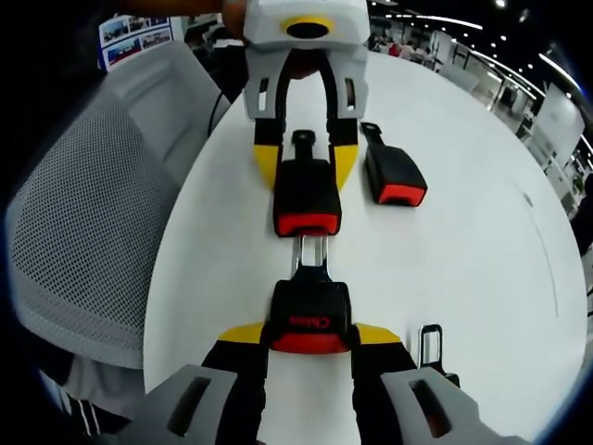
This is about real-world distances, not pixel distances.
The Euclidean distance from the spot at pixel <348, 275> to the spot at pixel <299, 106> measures 29.4 cm.
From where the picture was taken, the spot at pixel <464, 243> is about 16.2 cm away.
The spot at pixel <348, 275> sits 15.0 cm from the camera.
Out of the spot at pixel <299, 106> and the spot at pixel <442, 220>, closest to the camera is the spot at pixel <442, 220>.
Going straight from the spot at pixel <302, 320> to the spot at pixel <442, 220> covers 18.0 cm.
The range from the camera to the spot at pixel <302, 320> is 10.6 cm.
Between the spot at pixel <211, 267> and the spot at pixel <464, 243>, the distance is 25.6 cm.
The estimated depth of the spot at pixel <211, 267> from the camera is 15.3 cm.
